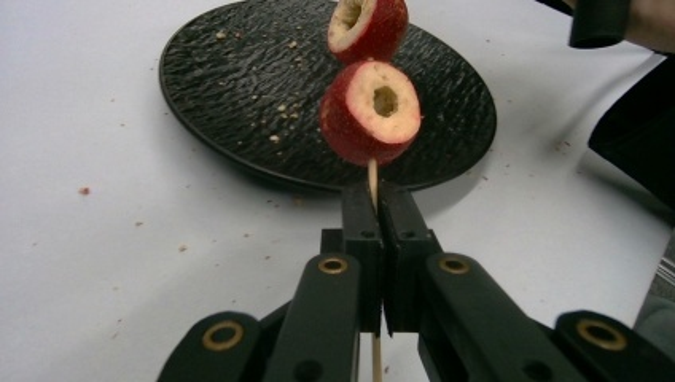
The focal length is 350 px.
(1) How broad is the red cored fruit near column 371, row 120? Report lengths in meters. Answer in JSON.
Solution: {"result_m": 0.03}
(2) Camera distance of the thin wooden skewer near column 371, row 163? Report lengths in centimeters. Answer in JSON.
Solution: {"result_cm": 10}
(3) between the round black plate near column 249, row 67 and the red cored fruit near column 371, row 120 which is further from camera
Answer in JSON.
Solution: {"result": "round black plate"}
